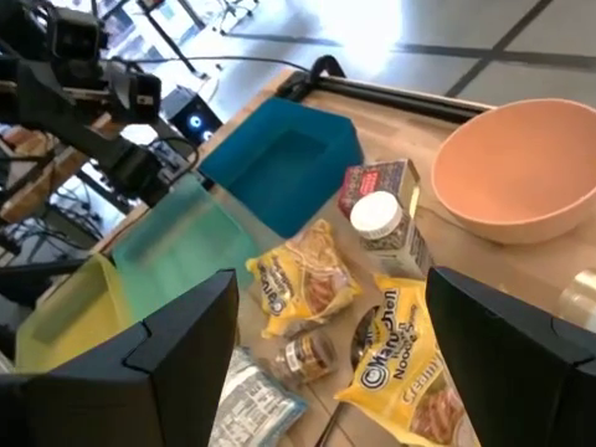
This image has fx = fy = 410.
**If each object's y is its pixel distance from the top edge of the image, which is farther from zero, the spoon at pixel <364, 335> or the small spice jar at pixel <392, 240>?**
the spoon

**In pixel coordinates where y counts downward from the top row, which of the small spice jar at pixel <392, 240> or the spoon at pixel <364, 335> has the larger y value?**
the spoon

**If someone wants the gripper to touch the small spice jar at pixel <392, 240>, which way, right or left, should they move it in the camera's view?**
right

